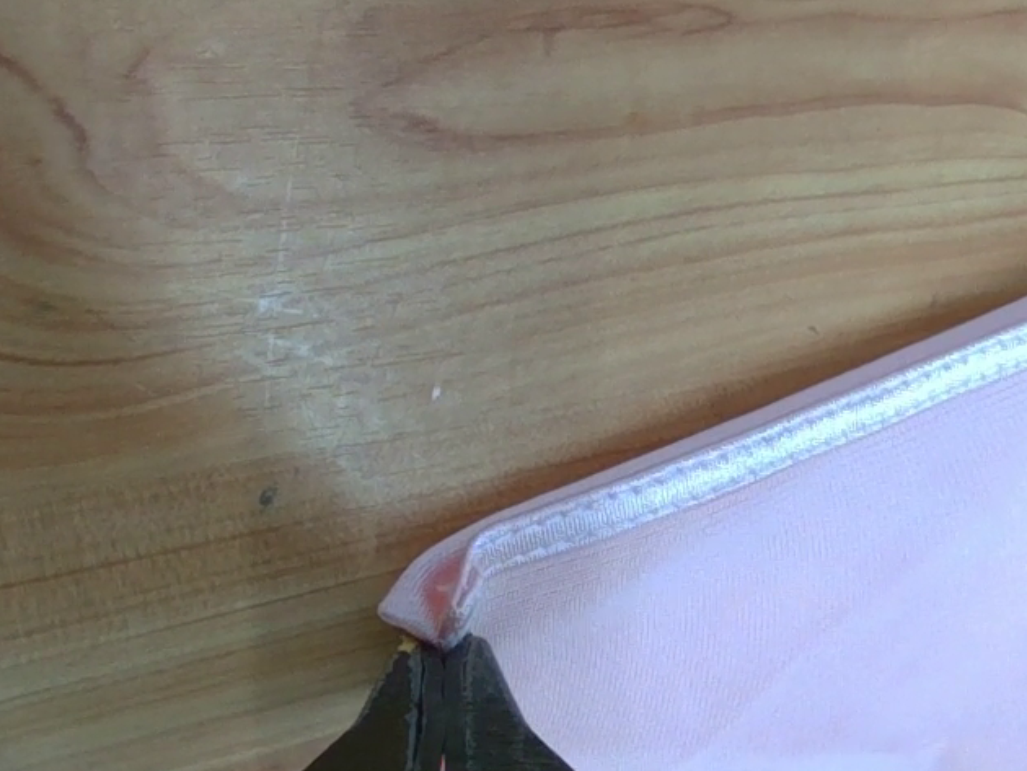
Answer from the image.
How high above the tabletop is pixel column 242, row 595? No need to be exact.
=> 0 millimetres
